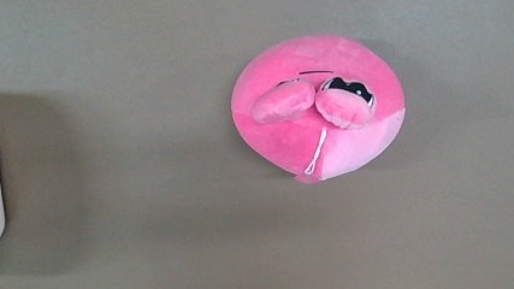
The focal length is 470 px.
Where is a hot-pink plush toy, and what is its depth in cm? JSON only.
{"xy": [318, 105], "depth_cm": 42.5}
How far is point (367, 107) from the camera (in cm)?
41.7
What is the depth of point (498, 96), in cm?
58.4
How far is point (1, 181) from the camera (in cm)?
64.0
